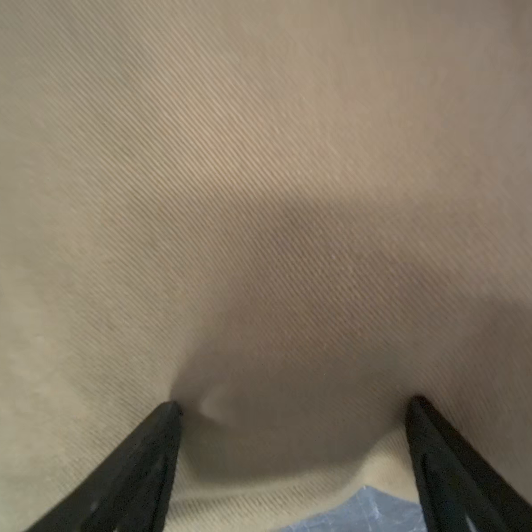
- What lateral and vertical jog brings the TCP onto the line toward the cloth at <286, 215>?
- left 0.3 centimeters / up 6.0 centimeters
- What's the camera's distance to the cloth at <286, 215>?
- about 8.6 centimeters
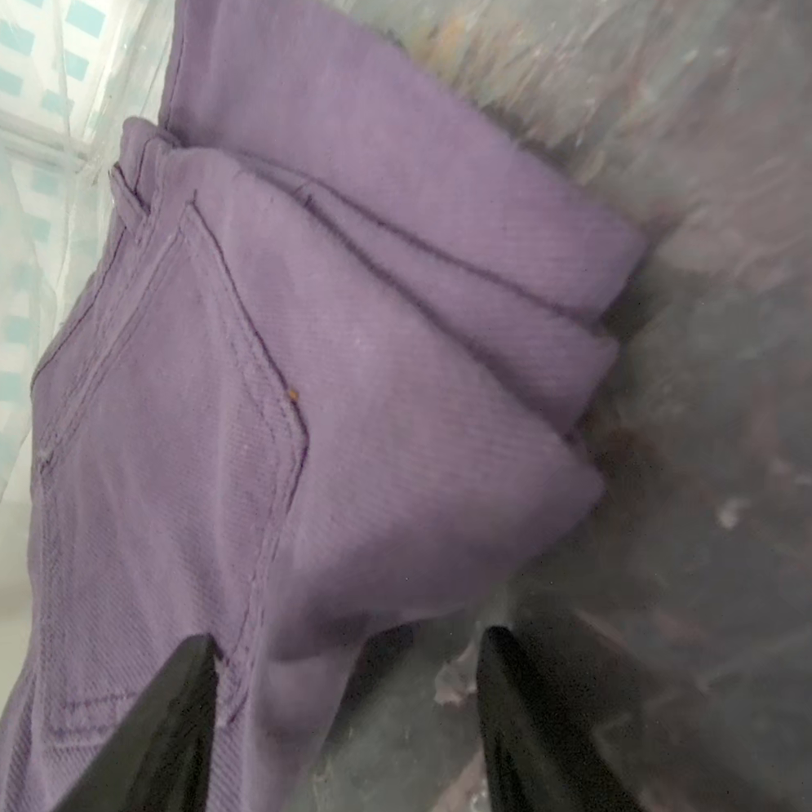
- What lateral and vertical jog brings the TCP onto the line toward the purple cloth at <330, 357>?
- left 0.5 centimeters / up 3.9 centimeters
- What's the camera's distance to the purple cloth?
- about 11.2 centimeters
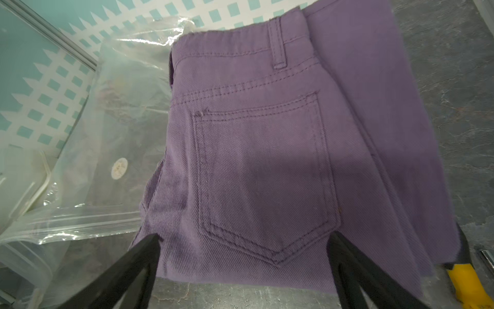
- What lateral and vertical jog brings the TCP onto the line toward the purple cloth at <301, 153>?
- right 5.2 centimeters / up 1.3 centimeters
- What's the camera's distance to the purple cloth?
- about 16.0 centimeters
